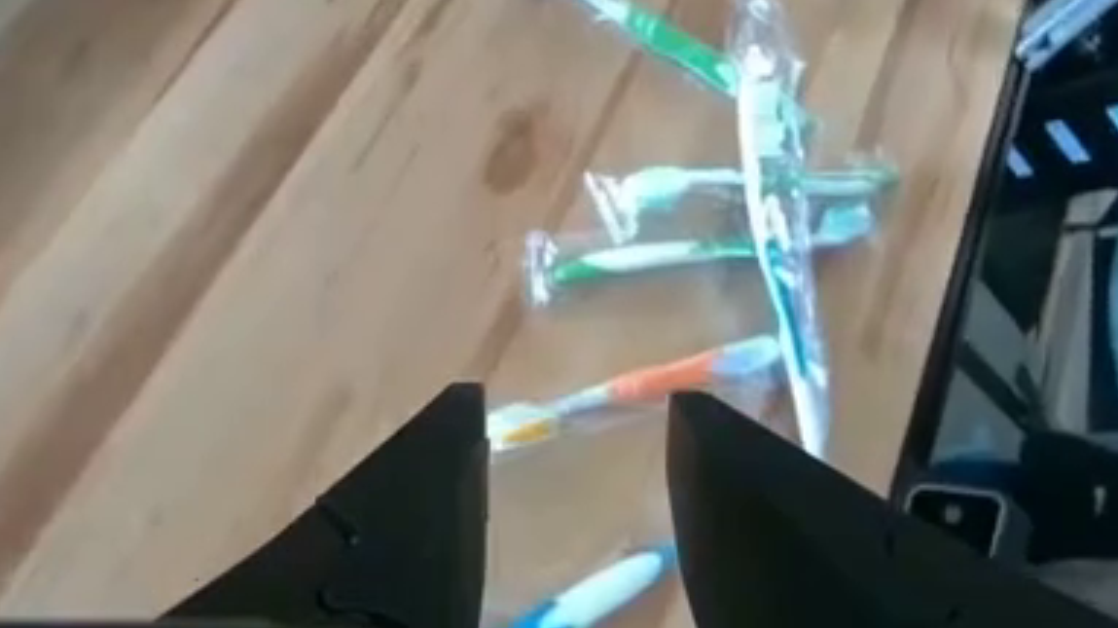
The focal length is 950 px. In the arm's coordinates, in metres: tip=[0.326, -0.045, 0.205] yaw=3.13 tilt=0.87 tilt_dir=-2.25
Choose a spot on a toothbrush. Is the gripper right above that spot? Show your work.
Toothbrush: at (553, 626)
Spot straight below the gripper: (109, 510)
Error right in the picture ≈ 0.149 m
Error up in the picture ≈ -0.034 m
Picture right, in the arm's axes = (cos(yaw), sin(yaw)) = (cos(3.13), sin(3.13)) = (-1.000, 0.012)
Picture up, in the arm's axes = (-sin(yaw), cos(yaw)) = (-0.012, -1.000)
Move = error right · picture right + error up · picture up = 0.149 · (-1.000, 0.012) + (-0.034) · (-0.012, -1.000) = (-0.149, 0.036) m
Target = tip + move = (0.326, -0.045) + (-0.149, 0.036) = (0.177, -0.009) m
Length of the move = √((-0.149)² + 0.036²) = 0.153 m
Lined up (within 0.02 m)? 0.153 ≥ 0.02, so no
